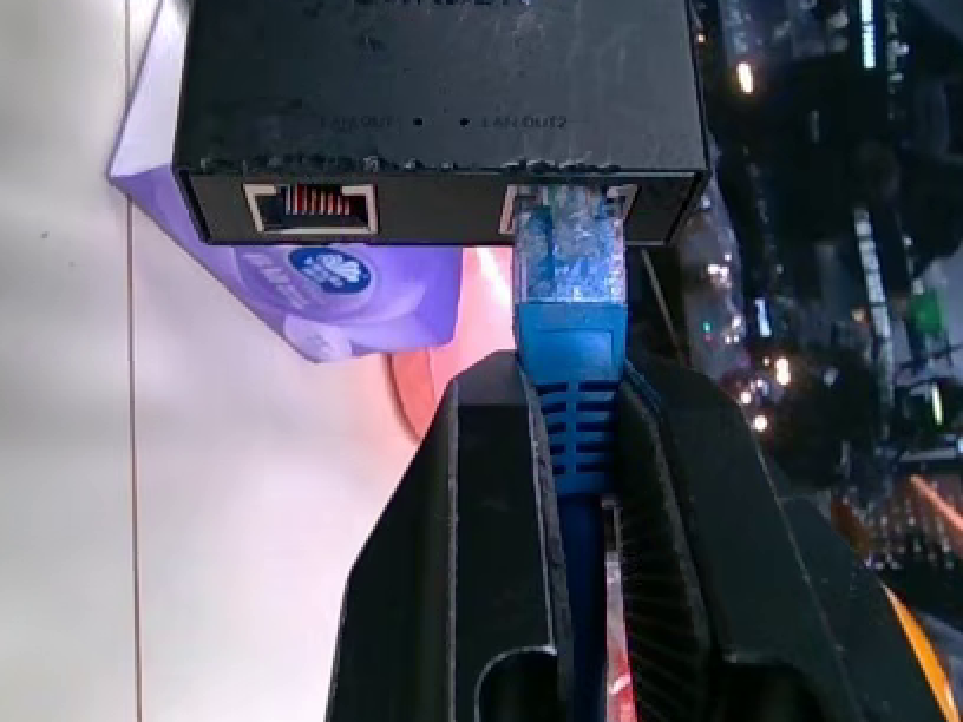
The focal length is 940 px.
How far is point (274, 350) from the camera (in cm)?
40.1
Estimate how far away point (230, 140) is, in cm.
9.4
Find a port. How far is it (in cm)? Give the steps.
Pixel: (308, 206)
Edge pixels: (251, 211), (376, 211)
Apparent size = 376 - 251 = 125 px
Real size ≈ 1.3 cm
Distance = focal length × real size / apparent size = 940 × 1.3 / 125 = 9.8 cm
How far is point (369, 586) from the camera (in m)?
0.069
